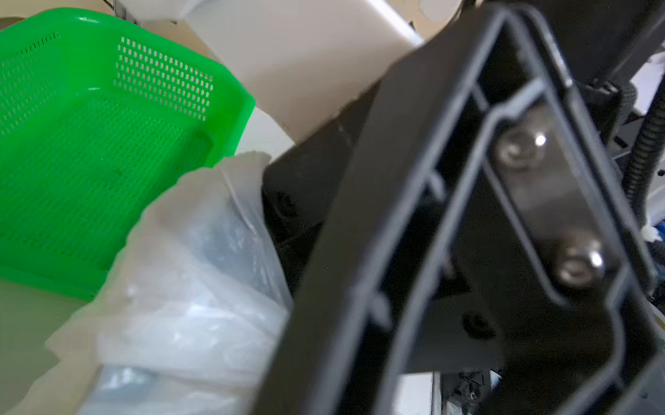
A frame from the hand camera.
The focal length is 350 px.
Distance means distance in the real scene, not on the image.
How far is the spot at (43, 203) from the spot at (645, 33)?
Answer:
0.488m
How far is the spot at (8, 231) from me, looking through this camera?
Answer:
0.346m
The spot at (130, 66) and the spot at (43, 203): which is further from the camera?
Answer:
the spot at (130, 66)
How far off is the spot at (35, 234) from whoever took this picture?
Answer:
0.354m
